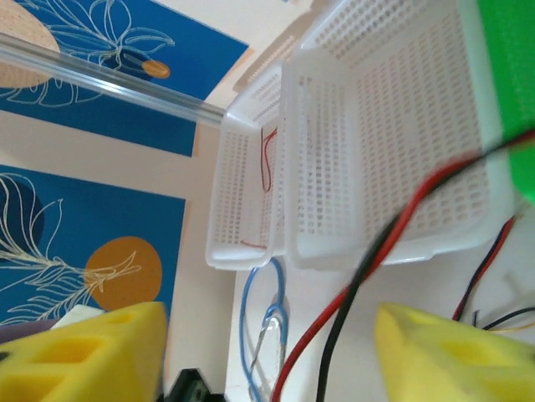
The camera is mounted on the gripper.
To line the hand up with the green tray @ (507, 20), how far left or right, and how far up or down?
A) right 19.3 centimeters, then up 8.4 centimeters
B) left 19.3 centimeters, then down 8.4 centimeters
C) left 19.3 centimeters, then up 8.4 centimeters
D) right 19.3 centimeters, then down 8.4 centimeters
A
From the tips of the fingers, how far forward along the approach axis is the green tray @ (507, 20)?
A) 16.2 centimeters
B) 23.6 centimeters
C) 34.3 centimeters
B
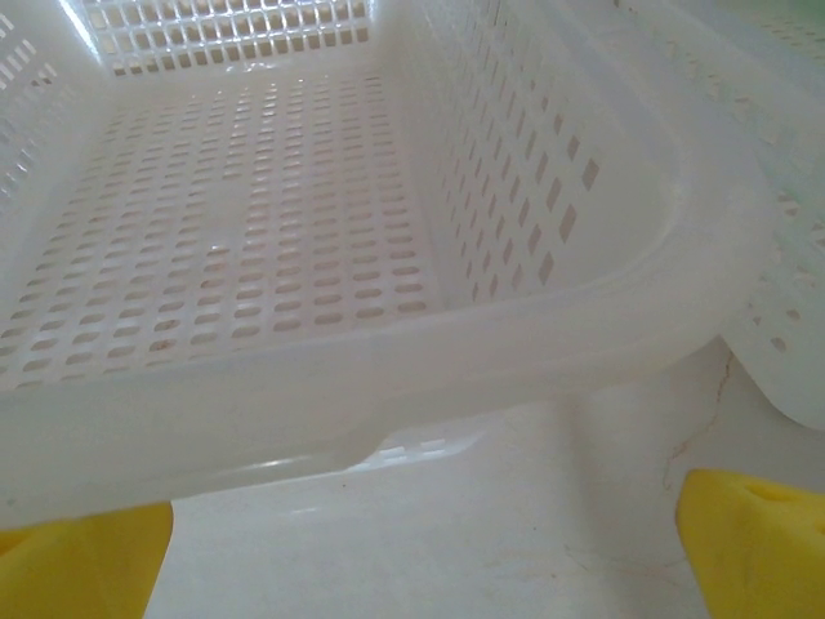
To line the hand up with the white basket @ (307, 228), how far left or right, and how far up or down?
A) right 4.9 centimeters, then up 0.7 centimeters
B) left 4.9 centimeters, then up 0.7 centimeters
B
From the tips of the fingers, how far forward along the approach axis is the white basket @ (307, 228)?
A) 3.5 centimeters
B) 29.7 centimeters
C) 7.2 centimeters
D) 14.6 centimeters
D
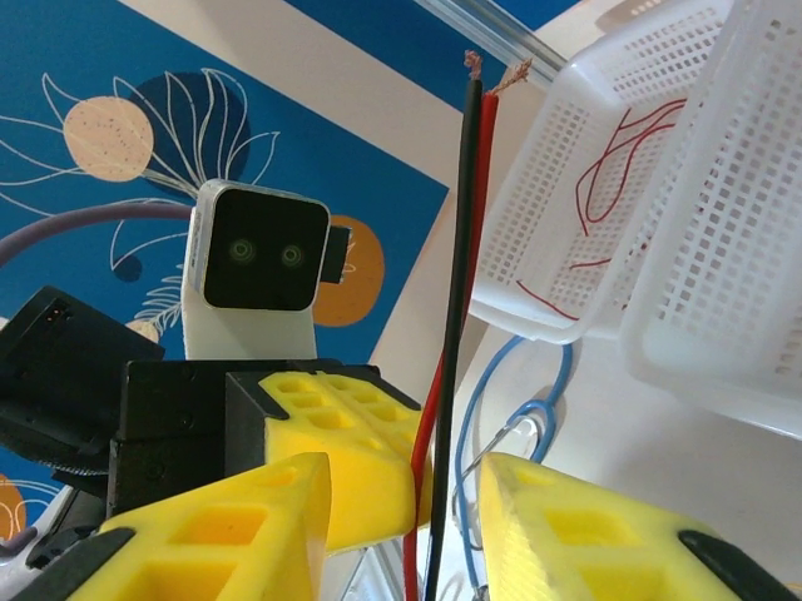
From the tips of the fingers, how far forward along the approach axis is the white basket @ (711, 332)?
A) 36.5 centimeters
B) 24.4 centimeters
C) 54.6 centimeters
B
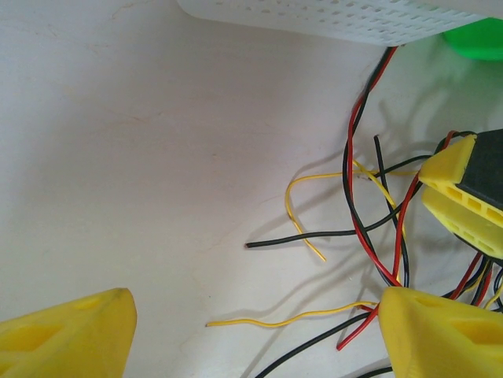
From the tips of the fingers, how far forward along the approach axis is the white perforated plastic basket @ (387, 23)?
A) 15.9 centimeters
B) 8.3 centimeters
C) 2.3 centimeters
D) 4.4 centimeters
A
